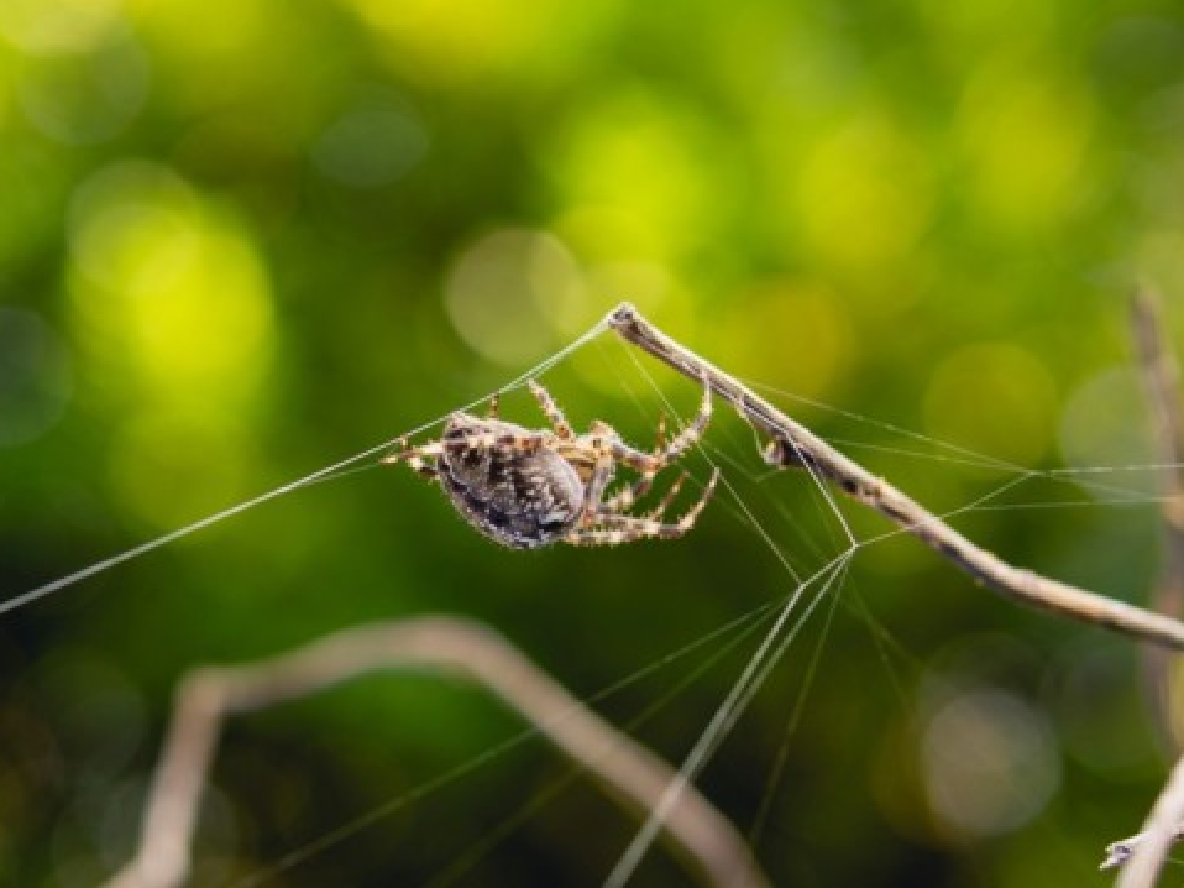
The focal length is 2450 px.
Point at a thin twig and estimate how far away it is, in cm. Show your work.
Pixel: (1172, 500)
Endpoints: (1143, 288), (1172, 748)
Size in the image = √((1172 - 1143)² + (748 - 288)²) = 461 px
Actual size ≈ 3.4 cm
Distance from the camera = focal length · actual size / size in the image = 2450 · 3.4 / 461 = 18.1 cm
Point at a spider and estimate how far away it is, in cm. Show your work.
Pixel: (554, 478)
Endpoints: (384, 458), (715, 488)
Size in the image = √((715 - 384)² + (488 - 458)²) = 332 px
Actual size ≈ 2.9 cm
Distance from the camera = focal length · actual size / size in the image = 2450 · 2.9 / 332 = 21.4 cm
